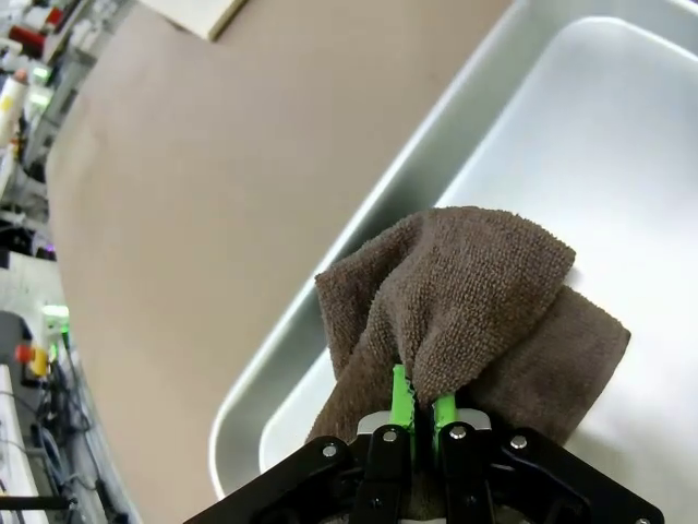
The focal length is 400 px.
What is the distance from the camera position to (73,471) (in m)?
0.57

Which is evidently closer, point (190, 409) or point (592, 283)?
point (592, 283)

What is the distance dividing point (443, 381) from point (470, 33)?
0.18 meters

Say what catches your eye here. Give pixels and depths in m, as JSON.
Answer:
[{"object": "cloth", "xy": [469, 284], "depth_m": 0.122}]

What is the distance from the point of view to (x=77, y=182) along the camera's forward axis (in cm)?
45.3

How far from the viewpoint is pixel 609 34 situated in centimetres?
14.3

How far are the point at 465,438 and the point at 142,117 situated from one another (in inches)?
17.02

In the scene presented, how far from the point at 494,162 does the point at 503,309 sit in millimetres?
81

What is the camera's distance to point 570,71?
154 mm

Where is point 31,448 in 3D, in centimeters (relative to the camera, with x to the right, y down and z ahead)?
(-68.3, 38.1, 61.7)

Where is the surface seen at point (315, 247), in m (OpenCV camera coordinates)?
(-0.014, -0.014, 0.209)

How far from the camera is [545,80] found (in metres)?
0.16

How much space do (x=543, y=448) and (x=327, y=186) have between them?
16.9 centimetres

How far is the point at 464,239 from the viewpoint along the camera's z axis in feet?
0.43

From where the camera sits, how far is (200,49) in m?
0.34

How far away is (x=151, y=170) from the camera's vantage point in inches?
12.96

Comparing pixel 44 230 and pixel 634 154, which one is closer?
pixel 634 154

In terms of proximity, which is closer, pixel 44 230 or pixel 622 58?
pixel 622 58
